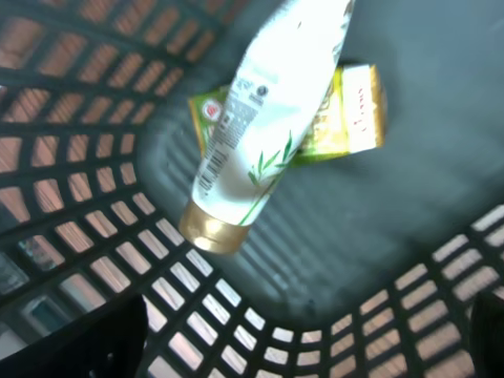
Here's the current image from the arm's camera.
[request] How far does the barcode at pixel 218,159 sit to either side of the jaws in centimeters? A rough figure will do.
[reply] left 5 centimetres
[request] Robot, how far forward along the gripper's pointing direction is the barcode at pixel 218,159 from your fingertips in centimeters? A rough figure will do.
[reply] 14 centimetres
